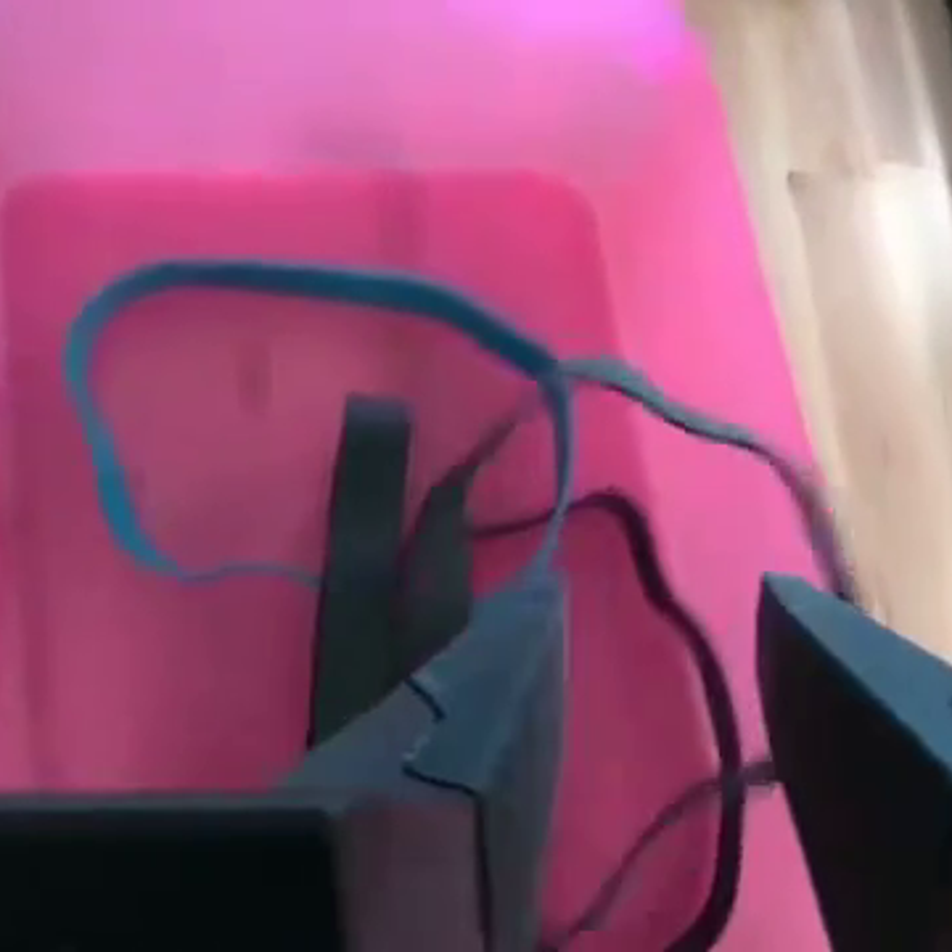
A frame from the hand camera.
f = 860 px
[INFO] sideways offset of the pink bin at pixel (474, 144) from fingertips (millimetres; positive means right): -48
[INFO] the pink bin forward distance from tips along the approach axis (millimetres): 182
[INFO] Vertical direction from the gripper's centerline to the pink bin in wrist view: up
